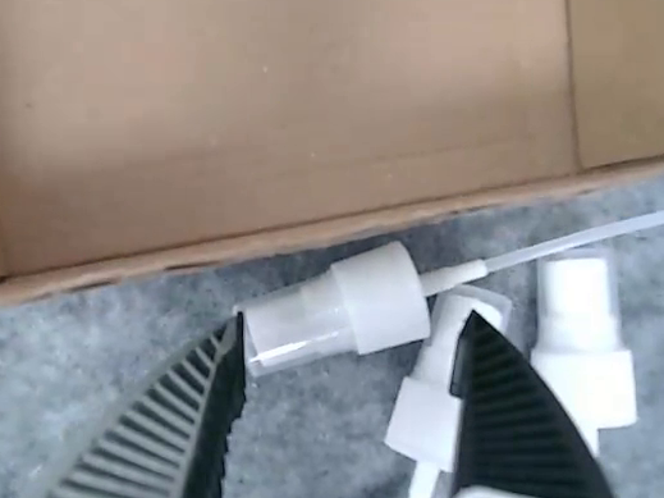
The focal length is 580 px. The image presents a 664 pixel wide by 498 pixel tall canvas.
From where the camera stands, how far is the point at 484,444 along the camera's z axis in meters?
0.09

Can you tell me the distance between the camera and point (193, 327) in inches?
5.99

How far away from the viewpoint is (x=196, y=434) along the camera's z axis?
0.10m

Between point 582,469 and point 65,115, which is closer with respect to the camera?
point 582,469

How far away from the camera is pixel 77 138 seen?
15.8cm

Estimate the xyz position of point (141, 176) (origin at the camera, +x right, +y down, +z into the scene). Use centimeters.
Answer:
(-5.4, -2.1, 16.2)

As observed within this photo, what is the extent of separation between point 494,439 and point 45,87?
142mm

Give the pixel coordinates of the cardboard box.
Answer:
(257,87)

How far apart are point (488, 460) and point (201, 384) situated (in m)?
0.05

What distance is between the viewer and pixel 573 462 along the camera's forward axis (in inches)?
3.51

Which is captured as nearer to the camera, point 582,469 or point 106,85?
point 582,469

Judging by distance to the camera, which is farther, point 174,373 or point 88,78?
point 88,78

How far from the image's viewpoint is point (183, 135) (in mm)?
162

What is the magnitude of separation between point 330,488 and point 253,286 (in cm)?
5.9

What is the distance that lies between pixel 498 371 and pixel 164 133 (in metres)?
0.11

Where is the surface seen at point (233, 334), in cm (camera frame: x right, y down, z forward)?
(-2.1, 1.8, 12.2)

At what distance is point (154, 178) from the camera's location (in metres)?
0.16

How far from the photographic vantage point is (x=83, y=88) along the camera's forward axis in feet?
0.52
